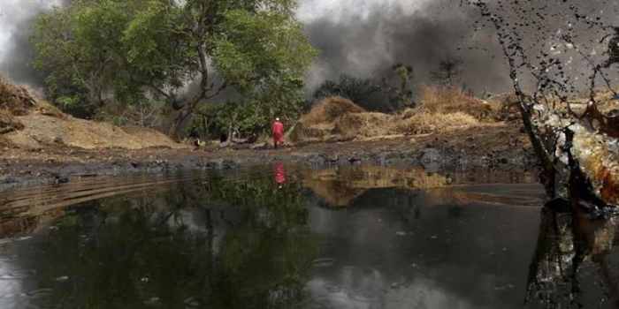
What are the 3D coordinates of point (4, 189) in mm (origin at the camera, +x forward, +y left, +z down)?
(10875, 6106, 700)

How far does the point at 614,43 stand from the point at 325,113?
684 inches

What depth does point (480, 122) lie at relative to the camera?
21.9 metres

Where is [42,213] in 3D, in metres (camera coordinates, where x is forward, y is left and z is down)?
(6.98, 3.44, 0.76)

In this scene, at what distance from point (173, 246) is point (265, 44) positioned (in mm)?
26063

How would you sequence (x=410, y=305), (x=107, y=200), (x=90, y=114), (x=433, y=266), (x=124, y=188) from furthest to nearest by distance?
(x=90, y=114), (x=124, y=188), (x=107, y=200), (x=433, y=266), (x=410, y=305)

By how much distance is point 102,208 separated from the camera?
283 inches

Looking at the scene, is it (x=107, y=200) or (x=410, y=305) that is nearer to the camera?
(x=410, y=305)

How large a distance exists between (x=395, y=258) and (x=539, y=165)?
2.98 m

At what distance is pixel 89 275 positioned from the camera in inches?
153

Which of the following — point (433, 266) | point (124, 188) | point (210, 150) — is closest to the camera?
point (433, 266)

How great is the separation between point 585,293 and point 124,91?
33.6 m

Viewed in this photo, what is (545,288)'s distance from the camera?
3.24 meters

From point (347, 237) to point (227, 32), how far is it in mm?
26867

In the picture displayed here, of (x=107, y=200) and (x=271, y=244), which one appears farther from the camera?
(x=107, y=200)

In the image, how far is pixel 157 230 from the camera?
17.7ft

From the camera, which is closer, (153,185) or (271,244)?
(271,244)

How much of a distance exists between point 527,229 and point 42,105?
25158mm

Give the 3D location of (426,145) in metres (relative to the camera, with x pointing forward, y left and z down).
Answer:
(16.81, -3.63, -0.29)

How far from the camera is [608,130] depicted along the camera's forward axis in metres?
6.61

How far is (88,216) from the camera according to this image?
6539mm

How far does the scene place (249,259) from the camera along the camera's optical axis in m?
4.13

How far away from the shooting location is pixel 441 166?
40.7ft
